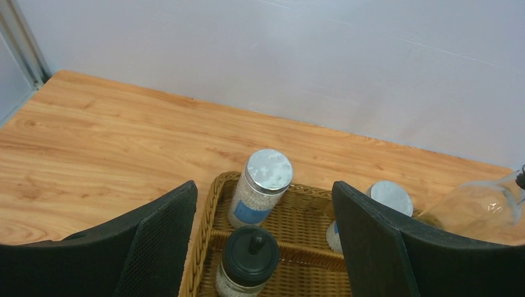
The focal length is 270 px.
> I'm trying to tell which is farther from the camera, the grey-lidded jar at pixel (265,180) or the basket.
basket
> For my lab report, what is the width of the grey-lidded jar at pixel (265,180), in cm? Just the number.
5.5
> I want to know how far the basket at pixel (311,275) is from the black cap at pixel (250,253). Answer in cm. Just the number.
16.1
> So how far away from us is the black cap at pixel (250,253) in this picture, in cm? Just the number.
28.7
